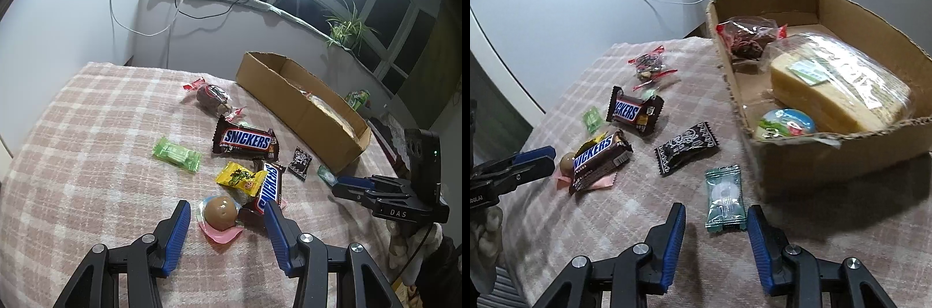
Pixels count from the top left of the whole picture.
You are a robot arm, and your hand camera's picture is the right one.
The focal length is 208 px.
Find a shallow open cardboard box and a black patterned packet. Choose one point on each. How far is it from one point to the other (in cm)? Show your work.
Shallow open cardboard box: pixel (847, 160), depth ≈ 8.3 cm
Black patterned packet: pixel (686, 148), depth ≈ 15.7 cm
Offset across the image ≈ 8.4 cm
Depth offset = 15.7 - 8.3 = 7.4 cm
Total distance = √(offset across the image² + depth offset²) = √(8.4² + 7.4²) = 11.2 cm
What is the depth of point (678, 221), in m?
0.098
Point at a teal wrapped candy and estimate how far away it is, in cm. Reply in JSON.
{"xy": [725, 197], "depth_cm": 13.1}
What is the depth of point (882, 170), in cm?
11.3
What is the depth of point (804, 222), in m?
0.115
